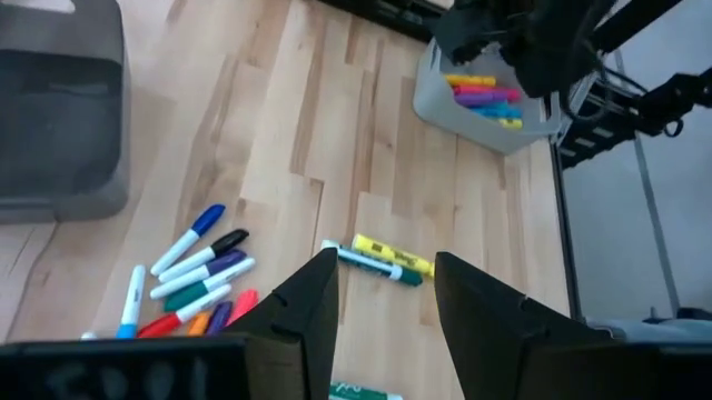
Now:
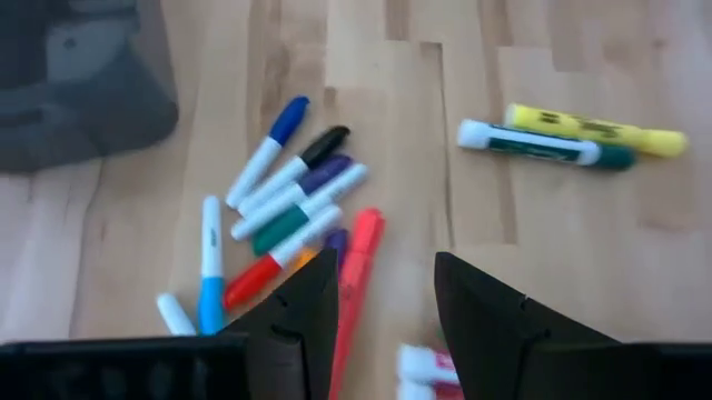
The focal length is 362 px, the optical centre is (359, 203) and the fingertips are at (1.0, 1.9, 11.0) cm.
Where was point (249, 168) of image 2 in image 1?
[172, 249]
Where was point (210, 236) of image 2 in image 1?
[134, 293]
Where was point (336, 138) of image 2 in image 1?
[239, 237]
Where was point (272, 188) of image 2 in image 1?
[186, 265]
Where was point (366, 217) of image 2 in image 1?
[247, 295]
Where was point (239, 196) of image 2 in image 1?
[161, 268]
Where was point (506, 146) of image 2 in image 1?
[348, 261]
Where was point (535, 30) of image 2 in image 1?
[385, 185]
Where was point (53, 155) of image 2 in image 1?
[18, 217]
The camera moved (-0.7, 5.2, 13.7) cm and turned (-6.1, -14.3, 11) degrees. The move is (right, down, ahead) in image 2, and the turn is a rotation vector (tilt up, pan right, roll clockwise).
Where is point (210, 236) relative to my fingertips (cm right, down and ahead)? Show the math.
In image 1: (134, 293)
Lens distortion: small
Without the rotation = (134, 293) rotated by (6.1, 14.3, -11) degrees = (262, 274)
Shift in x = 262 - 210 = 52 px
Pixels from centre = 262 - 359 = -97 px
Depth = (focal length * move right - pixels from centre * move ahead) / shift = (362 * (-0.7) - (-97) * 13.7) / 52 = (-253.4 - (-1328.9)) / 52 = 1075.5 / 52 = 20.7 cm
Right of the camera = (x - centre x) * depth / focal length = (210 - 359) * 20.7 / 362 = -8.5 cm
Down from the camera = (y - centre y) * depth / focal length = (236 - 203) * 20.7 / 362 = 1.9 cm
Offset = (right, down, depth) - fingertips = (-8.5, 1.9, 20.7) - (1.0, 1.9, 11.0) = (-9.5, 0.0, 9.7) cm
Between the fingers? no
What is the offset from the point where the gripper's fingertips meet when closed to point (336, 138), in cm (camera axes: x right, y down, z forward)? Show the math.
In image 1: (239, 237)
Lens distortion: small
Without the rotation = (239, 237) rotated by (6.1, 14.3, -11) degrees = (338, 210)
Shift in y = 210 - 138 = 72 px
Pixels from centre = 210 - 203 = 7 px
Depth = (focal length * move down - pixels from centre * move ahead) / shift = (362 * 5.2 - 7 * 13.7) / 72 = (1882.4 - 95.9) / 72 = 1786.5 / 72 = 24.8 cm
Right of the camera = (x - centre x) * depth / focal length = (336 - 359) * 24.8 / 362 = -1.6 cm
Down from the camera = (y - centre y) * depth / focal length = (138 - 203) * 24.8 / 362 = -4.5 cm
Offset = (right, down, depth) - fingertips = (-1.6, -4.5, 24.8) - (1.0, 1.9, 11.0) = (-2.6, -6.4, 13.8) cm
Between the fingers? no
